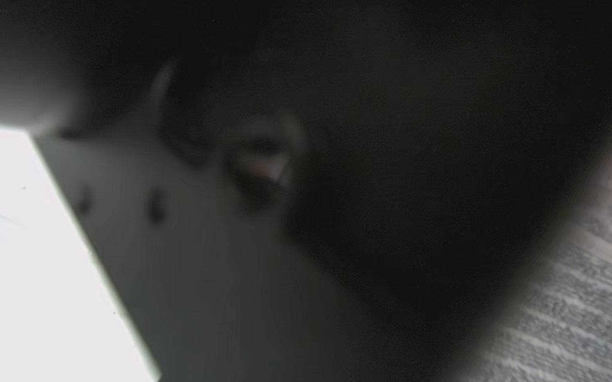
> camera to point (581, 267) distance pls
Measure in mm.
157 millimeters
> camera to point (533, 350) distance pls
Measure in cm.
14.8 centimeters
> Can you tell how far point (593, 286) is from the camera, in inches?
6.2 inches
